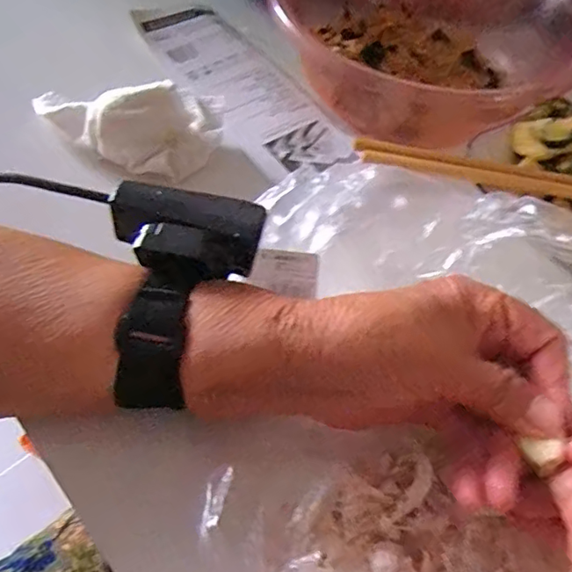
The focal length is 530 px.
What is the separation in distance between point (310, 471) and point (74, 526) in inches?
12.74

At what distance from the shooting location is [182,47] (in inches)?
16.42

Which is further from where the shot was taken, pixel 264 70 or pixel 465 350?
pixel 264 70

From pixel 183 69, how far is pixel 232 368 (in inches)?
10.96

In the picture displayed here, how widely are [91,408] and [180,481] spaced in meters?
0.052

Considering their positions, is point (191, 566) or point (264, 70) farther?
point (264, 70)

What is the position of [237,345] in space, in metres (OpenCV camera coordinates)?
(-0.019, 0.024, 0.212)

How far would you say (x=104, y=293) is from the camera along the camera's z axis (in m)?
0.224

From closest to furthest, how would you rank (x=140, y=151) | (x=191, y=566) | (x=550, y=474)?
(x=550, y=474) → (x=191, y=566) → (x=140, y=151)

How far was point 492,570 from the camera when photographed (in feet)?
0.744

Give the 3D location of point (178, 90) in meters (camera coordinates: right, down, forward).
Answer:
(-0.069, -0.126, 0.341)

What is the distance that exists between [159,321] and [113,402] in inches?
1.71

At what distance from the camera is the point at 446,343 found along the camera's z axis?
0.704ft

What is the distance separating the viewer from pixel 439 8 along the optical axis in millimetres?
453

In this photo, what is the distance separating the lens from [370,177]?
0.280 metres

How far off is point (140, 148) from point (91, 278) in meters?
0.141

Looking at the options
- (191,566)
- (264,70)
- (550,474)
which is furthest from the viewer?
(264,70)

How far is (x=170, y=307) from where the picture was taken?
0.224 meters

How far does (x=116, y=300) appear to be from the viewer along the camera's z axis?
223mm

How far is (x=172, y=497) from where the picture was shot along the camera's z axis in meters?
0.240

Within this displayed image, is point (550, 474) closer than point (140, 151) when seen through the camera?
Yes

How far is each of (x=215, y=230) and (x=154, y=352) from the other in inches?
2.36

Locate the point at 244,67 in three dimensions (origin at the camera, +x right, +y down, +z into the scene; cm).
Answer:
(-3.2, -17.0, 41.1)
